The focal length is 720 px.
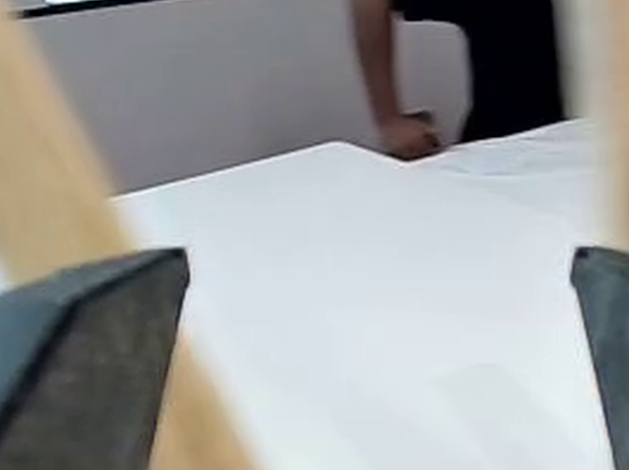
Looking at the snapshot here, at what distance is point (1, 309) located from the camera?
0.074m

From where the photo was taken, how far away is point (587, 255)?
9.8cm

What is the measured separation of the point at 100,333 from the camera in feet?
0.254

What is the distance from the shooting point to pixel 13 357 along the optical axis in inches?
2.67

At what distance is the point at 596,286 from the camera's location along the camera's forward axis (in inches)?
3.66

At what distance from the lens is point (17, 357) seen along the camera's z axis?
6.8 centimetres
